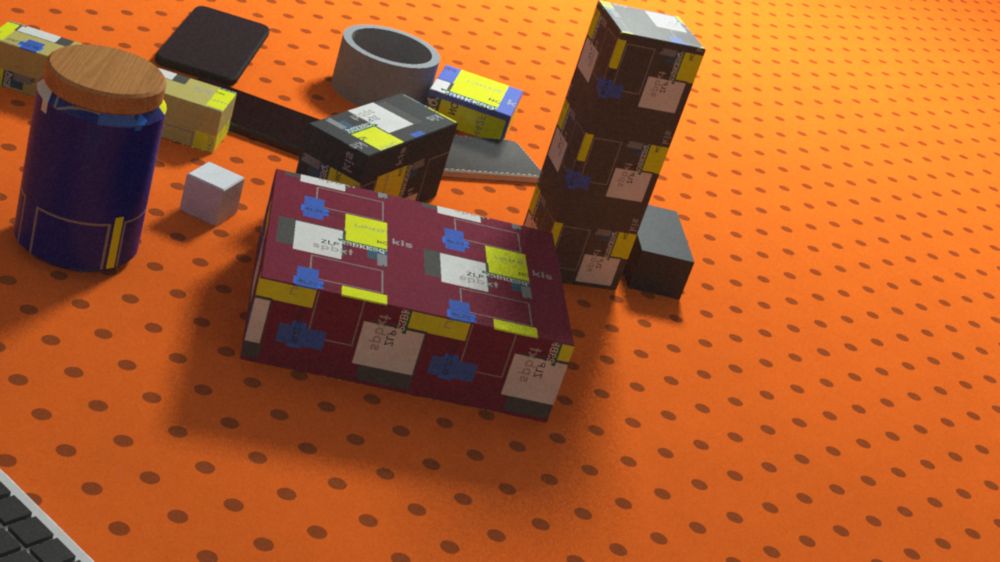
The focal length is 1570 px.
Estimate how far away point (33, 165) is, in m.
1.015
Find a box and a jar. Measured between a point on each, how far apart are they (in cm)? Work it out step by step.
Box: at (408, 298), depth ~ 101.2 cm
Jar: at (90, 158), depth ~ 99.8 cm
Difference across the image ~ 22.0 cm
Depth difference = 101.2 - 99.8 = 1.4 cm
Straight-line distance = sqrt(difference across the image**2 + depth difference**2) = sqrt(22.0**2 + 1.4**2) = 22.0 cm
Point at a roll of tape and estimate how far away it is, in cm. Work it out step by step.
Pixel: (379, 74)
Edges: (337, 57), (434, 81)
Span in pixels = sqrt((434 - 337)**2 + (81 - 57)**2) = 100 px
True span ~ 9.0 cm
Depth = focal length * true span / span in pixels = 1570 * 9.0 / 100 = 141.3 cm
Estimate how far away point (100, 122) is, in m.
0.988
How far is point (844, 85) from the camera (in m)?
1.892
